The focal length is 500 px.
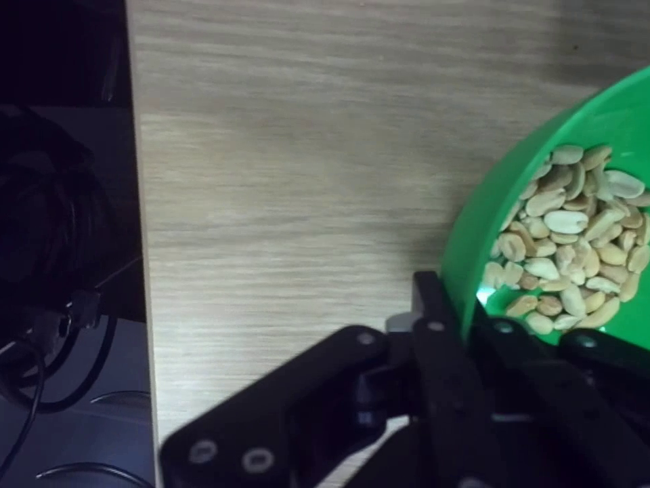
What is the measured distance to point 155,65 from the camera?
19.6 cm

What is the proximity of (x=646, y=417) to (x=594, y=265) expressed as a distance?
0.106 meters

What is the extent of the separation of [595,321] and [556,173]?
6.8 centimetres

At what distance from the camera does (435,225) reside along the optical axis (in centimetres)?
21.7

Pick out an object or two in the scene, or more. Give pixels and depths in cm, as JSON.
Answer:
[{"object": "peanuts", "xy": [571, 251], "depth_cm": 19.3}]

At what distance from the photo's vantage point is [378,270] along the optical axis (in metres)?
0.221

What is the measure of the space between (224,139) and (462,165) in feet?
0.328

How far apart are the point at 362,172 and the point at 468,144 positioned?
4.6 cm

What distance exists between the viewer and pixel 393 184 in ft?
0.691

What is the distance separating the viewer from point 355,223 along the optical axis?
21.5cm

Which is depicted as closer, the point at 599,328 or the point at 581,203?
the point at 581,203

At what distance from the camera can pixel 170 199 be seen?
0.689ft

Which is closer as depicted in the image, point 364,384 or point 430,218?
point 364,384

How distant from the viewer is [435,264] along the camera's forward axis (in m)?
0.220

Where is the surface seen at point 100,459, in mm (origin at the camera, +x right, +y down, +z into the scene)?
(-282, 271, 644)

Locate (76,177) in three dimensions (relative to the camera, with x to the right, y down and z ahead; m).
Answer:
(-0.150, -0.040, 0.311)

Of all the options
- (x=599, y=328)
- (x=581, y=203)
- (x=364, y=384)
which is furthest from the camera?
(x=599, y=328)

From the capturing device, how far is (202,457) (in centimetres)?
8.4
